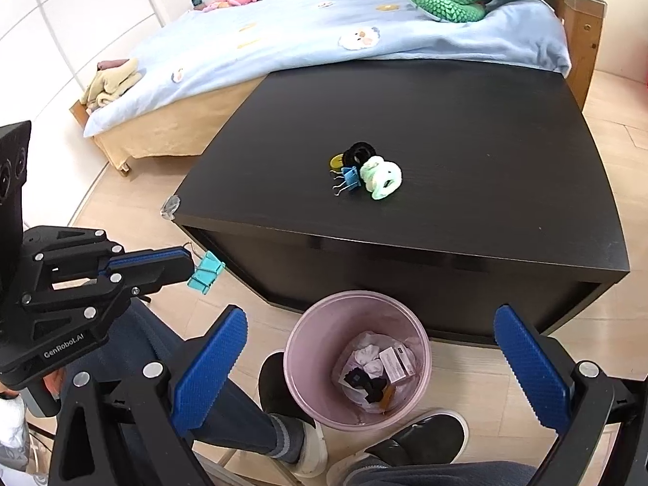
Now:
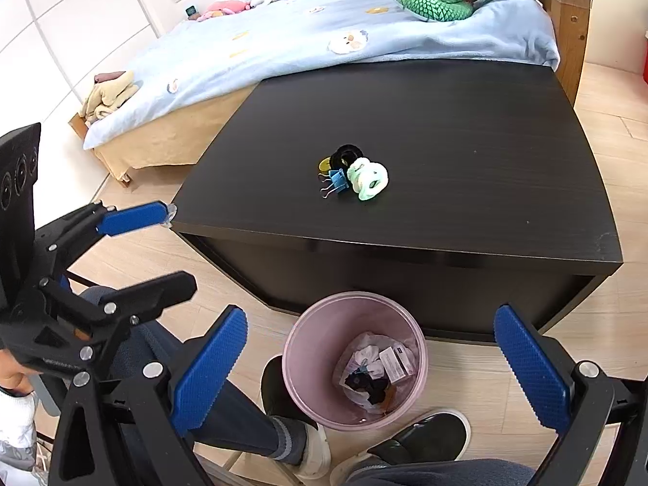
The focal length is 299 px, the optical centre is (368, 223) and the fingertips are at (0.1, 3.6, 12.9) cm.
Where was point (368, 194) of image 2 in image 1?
[381, 193]
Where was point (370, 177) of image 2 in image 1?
[385, 177]
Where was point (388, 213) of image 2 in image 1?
[401, 213]
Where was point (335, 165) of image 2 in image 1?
[347, 162]
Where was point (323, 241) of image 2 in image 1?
[330, 239]
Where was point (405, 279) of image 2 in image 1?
[411, 280]
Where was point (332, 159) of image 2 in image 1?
[344, 156]
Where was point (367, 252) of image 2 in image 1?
[374, 251]
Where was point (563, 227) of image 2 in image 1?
[573, 234]
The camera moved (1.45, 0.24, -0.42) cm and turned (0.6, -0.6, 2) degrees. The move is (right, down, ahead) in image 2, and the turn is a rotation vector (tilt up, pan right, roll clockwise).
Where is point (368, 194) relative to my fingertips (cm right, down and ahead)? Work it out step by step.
In image 1: (381, 193)
Lens distortion: small
With the camera's turn undone = (381, 193) rotated by (-0.6, 0.6, -2) degrees = (383, 196)
Disparity in x = 383 - 368 = 15 px
Pixels from centre = 383 - 368 = 15 px
Depth = (focal length * move right - pixels from centre * move ahead) / disparity = (299 * 1.45 - 15 * (-0.42)) / 15 = (433.55 - (-6.3)) / 15 = 439.85 / 15 = 29.3 cm
Right of the camera = (x - centre x) * depth / focal length = (368 - 368) * 29.3 / 299 = 0.0 cm
Down from the camera = (y - centre y) * depth / focal length = (194 - 223) * 29.3 / 299 = -2.8 cm
Offset = (right, down, depth) - fingertips = (0.0, -2.8, 29.3) - (0.1, 3.6, 12.9) = (-0.1, -6.4, 16.4) cm
Would the fingertips close on that exact spot? no
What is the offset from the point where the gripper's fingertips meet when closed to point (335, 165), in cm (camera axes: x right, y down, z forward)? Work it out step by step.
In image 1: (347, 162)
Lens distortion: small
With the camera's turn undone = (347, 162) rotated by (-0.6, 0.6, -2) degrees = (348, 166)
Disparity in x = 348 - 335 = 13 px
Pixels from centre = 348 - 368 = -20 px
Depth = (focal length * move right - pixels from centre * move ahead) / disparity = (299 * 1.45 - (-20) * (-0.42)) / 13 = (433.55 - 8.4) / 13 = 425.15 / 13 = 32.7 cm
Right of the camera ≈ -3.7 cm
Down from the camera ≈ -6.5 cm
Offset = (right, down, depth) - fingertips = (-3.7, -6.5, 32.7) - (0.1, 3.6, 12.9) = (-3.8, -10.1, 19.8) cm
Would the fingertips close on that exact spot? no
